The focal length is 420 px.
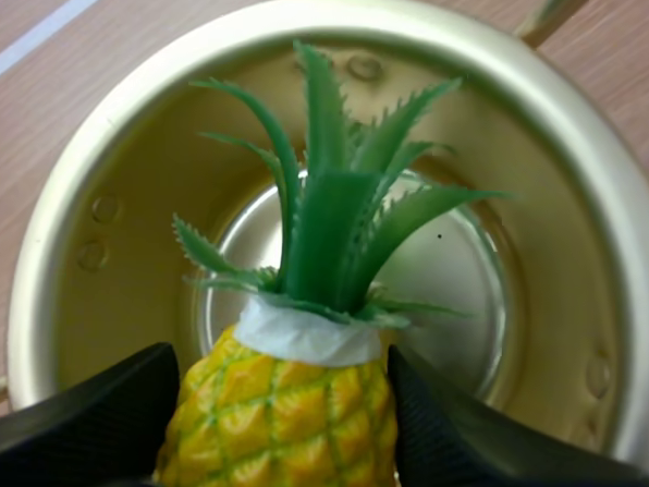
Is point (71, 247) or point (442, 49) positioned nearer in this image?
point (442, 49)

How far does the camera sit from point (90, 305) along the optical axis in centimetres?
13.4

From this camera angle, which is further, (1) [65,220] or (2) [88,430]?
(1) [65,220]

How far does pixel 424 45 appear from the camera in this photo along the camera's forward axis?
0.10m

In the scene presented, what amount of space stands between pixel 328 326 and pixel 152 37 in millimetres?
192

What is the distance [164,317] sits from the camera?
16.4 cm

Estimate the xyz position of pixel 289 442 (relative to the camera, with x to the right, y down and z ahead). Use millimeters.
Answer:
(-7, 40, 83)

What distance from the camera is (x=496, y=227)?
152mm

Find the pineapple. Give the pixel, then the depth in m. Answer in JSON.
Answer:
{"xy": [274, 415], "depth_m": 0.085}

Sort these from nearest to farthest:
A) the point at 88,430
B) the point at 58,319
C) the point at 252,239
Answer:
the point at 88,430
the point at 58,319
the point at 252,239

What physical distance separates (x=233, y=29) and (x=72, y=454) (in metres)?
0.11

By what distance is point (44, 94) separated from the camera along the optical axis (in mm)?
225

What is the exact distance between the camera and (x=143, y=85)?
0.12 m

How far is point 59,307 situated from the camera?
0.405 feet

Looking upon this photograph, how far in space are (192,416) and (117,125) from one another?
0.08m

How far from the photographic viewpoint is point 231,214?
0.583ft

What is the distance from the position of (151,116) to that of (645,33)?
17.6 cm

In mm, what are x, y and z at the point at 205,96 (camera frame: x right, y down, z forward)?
(-36, -44, 128)
